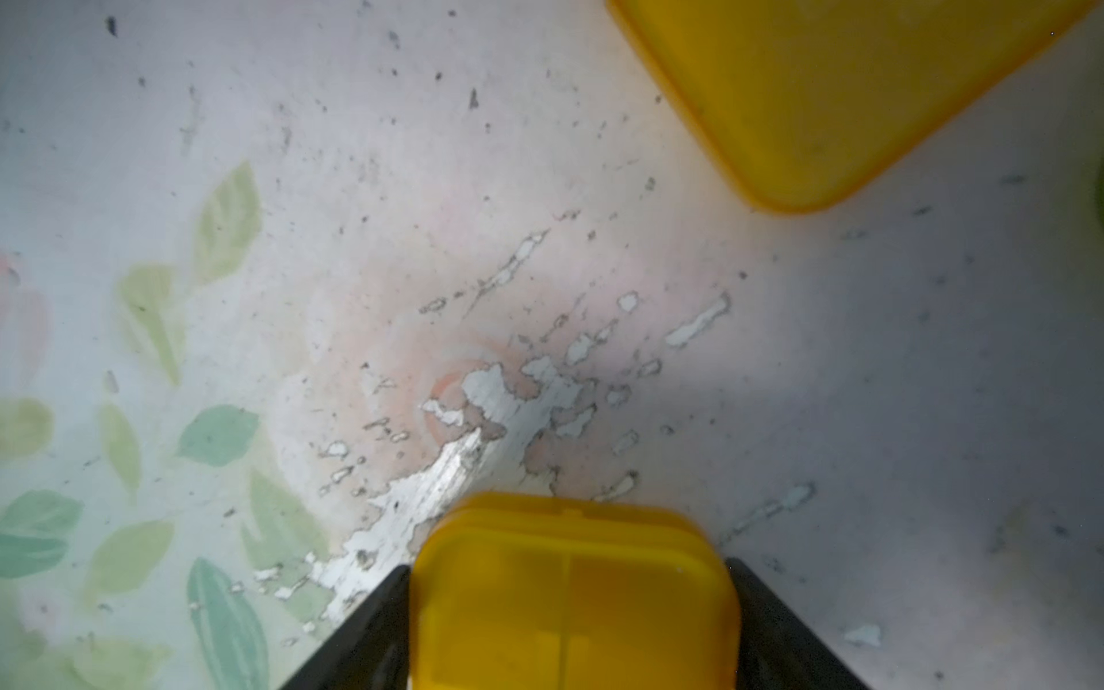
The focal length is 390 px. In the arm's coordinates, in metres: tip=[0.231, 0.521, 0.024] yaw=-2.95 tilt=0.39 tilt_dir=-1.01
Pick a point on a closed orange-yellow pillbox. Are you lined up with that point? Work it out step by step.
Closed orange-yellow pillbox: at (573, 596)
Spot straight below the gripper: (557, 575)
Offset right in the picture ≈ 0.006 m
Offset up in the picture ≈ 0.007 m, after correcting for the viewing angle (in raw pixels, the point is below the landing spot)
Picture right, in the arm's axes = (cos(yaw), sin(yaw)) = (cos(-2.95), sin(-2.95)) = (-0.982, -0.190)
Picture up, in the arm's axes = (-sin(yaw), cos(yaw)) = (0.190, -0.982)
Move = offset right * picture right + offset up * picture up = 0.006 * (-0.982, -0.190) + 0.007 * (0.190, -0.982) = (-0.005, -0.008) m
Goal = tip + move = (0.231, 0.521) + (-0.005, -0.008) = (0.226, 0.513) m
Distance to move = sqrt((-0.005)^2 + (-0.008)^2) = 0.009 m
Lined up (within 0.02 m)? 0.009 < 0.02, so yes
